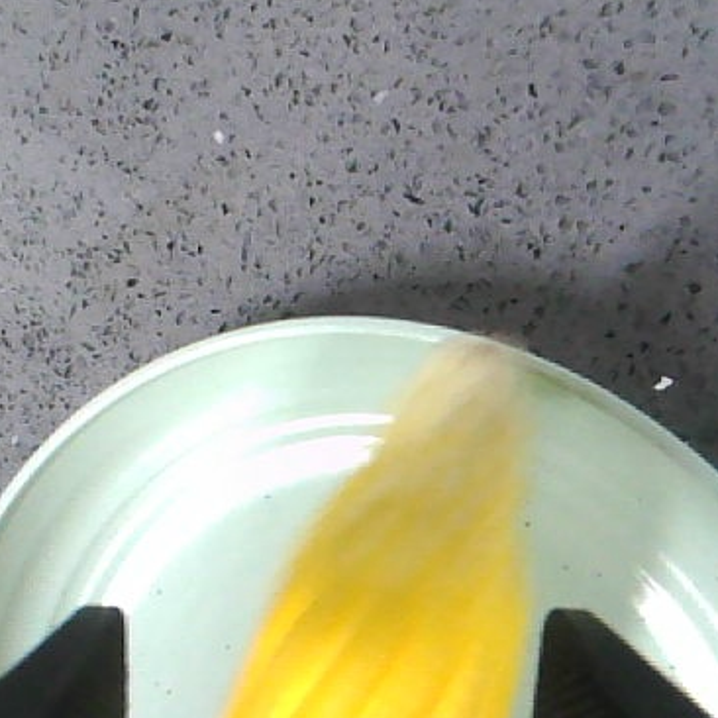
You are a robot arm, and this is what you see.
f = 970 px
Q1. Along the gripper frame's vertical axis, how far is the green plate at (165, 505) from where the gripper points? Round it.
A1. You'd move 2cm down.

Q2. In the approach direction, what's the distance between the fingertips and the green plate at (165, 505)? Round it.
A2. Around 9cm forward.

